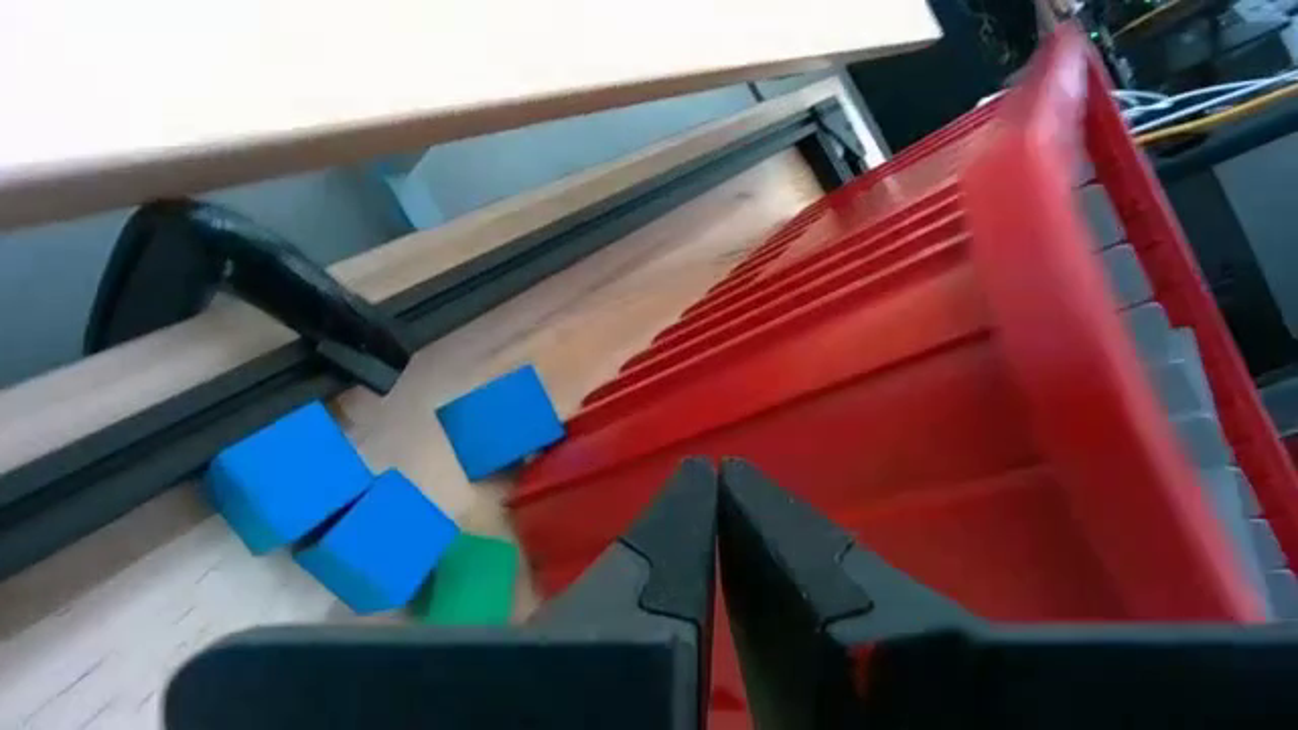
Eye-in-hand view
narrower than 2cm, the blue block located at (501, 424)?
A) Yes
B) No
B
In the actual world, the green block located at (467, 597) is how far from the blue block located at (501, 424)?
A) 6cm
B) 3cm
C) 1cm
A
